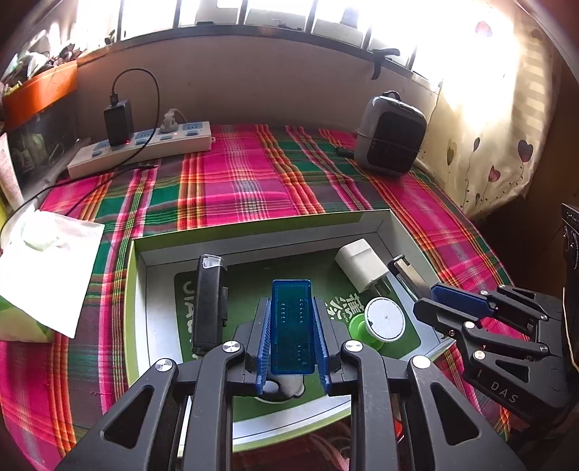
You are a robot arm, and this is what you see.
> camera to the green spool at (382, 321) distance pls
I need it in cm. Reply in plain English.
The green spool at (382, 321) is at a depth of 13.7 centimeters.
> Can you tell me whether the plaid-covered counter at (235, 174) or the black lighter at (210, 301) is closer to the camera? Reply in plain English.
For the plaid-covered counter at (235, 174) versus the black lighter at (210, 301), closer to the camera is the black lighter.
> delta depth the point at (221, 81) vs the open green box at (253, 223)? I need it in cm. Reply in plain English.
Measured from the camera, the point at (221, 81) sits behind the open green box at (253, 223) by 18.4 centimeters.
> How far does the camera sit from the white charger plug at (362, 266)? I need it in cm. Reply in plain English.
The camera's distance to the white charger plug at (362, 266) comes out to 17.9 centimeters.
> distance from camera to the point at (418, 300)? I need it in cm. Reply in plain English.
The z-distance from the camera to the point at (418, 300) is 14.2 centimeters.
> What's the distance to the translucent blue adapter at (291, 319) from the camera position? I need it in cm. Reply in plain English.
In this image, the depth of the translucent blue adapter at (291, 319) is roughly 11.3 centimeters.
